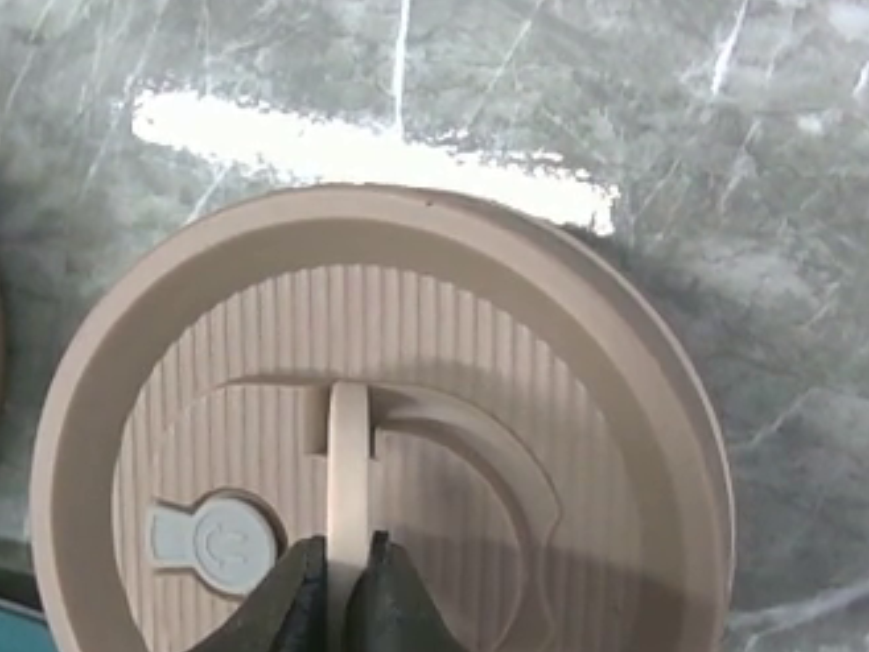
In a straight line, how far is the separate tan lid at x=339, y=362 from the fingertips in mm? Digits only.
32

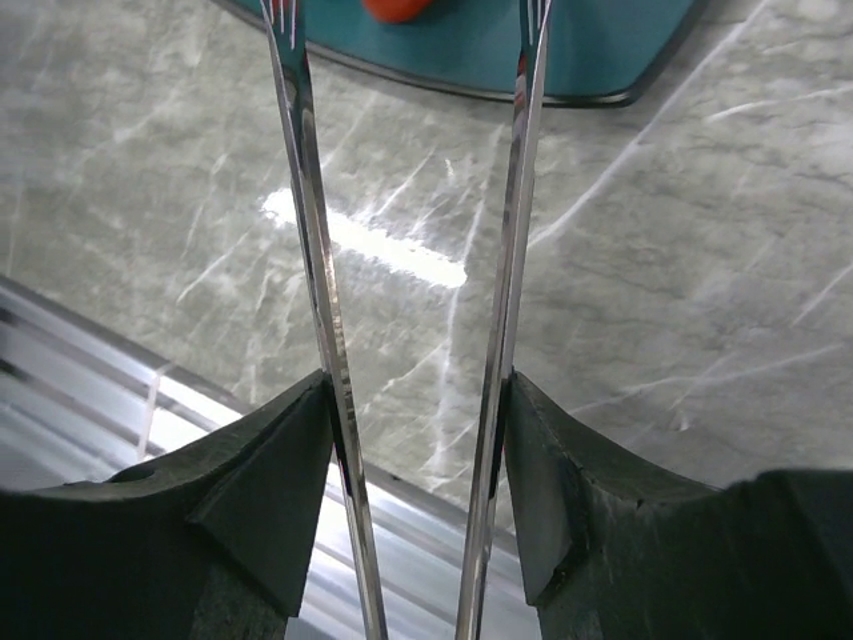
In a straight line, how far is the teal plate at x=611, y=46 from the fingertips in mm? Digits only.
110

